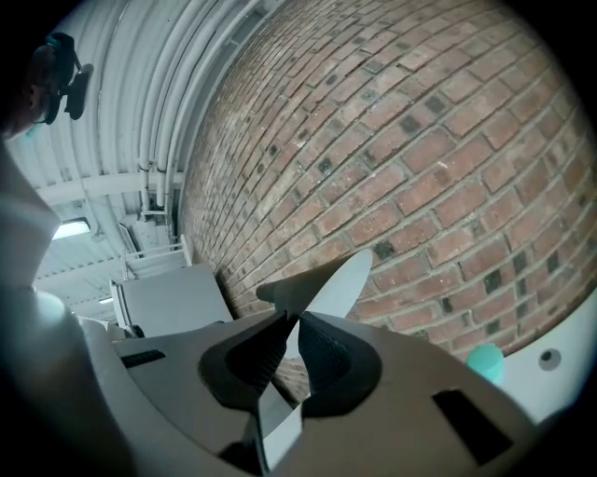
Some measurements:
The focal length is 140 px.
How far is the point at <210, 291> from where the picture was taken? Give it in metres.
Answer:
0.659 metres
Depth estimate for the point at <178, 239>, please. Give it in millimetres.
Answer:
1684 millimetres
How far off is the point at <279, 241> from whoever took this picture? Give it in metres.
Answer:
0.447 metres
